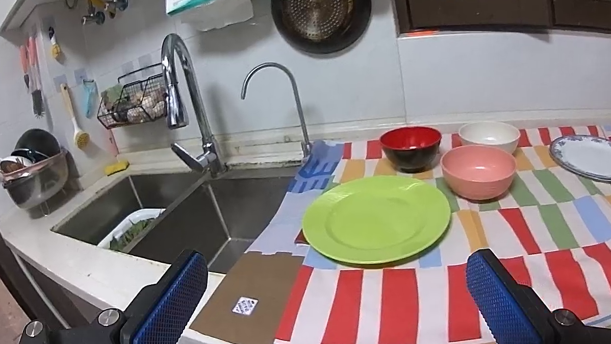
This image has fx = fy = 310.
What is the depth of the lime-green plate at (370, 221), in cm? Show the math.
Real span ≈ 21.5 cm
Edges: (302, 230), (450, 210)
Apparent span = √((450 - 302)² + (230 - 210)²) = 149 px
Distance = focal length · real span / apparent span = 310 · 21.5 / 149 = 44.7 cm
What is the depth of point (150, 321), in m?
0.07
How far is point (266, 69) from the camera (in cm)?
74.6
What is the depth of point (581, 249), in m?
0.31
